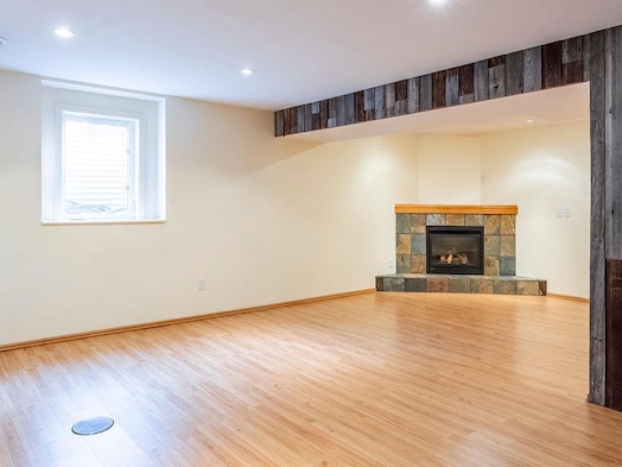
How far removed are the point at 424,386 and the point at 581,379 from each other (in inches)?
46.4

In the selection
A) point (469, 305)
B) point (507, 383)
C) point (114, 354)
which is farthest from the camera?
point (469, 305)

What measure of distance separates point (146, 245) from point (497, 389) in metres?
3.60

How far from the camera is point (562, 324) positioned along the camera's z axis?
4.95 metres

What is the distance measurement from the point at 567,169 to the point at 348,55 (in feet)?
14.4

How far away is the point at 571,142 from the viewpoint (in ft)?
20.8

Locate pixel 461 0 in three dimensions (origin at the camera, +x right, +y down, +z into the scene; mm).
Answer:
(835, -1294, 2537)

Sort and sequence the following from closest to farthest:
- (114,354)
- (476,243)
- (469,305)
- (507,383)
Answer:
(507,383) → (114,354) → (469,305) → (476,243)

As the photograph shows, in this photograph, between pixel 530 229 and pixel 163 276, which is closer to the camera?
pixel 163 276

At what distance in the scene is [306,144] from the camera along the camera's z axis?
6.15 m

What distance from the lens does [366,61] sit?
11.9ft

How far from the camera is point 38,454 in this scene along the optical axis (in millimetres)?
2338

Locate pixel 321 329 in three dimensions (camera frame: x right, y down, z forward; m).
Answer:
(0.11, 1.01, 4.84)

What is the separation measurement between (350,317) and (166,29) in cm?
362

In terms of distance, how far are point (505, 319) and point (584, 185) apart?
238 centimetres

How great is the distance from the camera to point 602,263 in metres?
2.92

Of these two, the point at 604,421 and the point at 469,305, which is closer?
the point at 604,421

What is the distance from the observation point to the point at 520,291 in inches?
263

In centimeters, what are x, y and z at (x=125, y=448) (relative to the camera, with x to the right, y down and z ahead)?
(-97, 112, 240)

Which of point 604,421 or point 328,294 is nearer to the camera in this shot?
point 604,421

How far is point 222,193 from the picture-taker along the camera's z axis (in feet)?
17.7

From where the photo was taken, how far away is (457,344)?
4292 mm

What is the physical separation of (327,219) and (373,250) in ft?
3.39
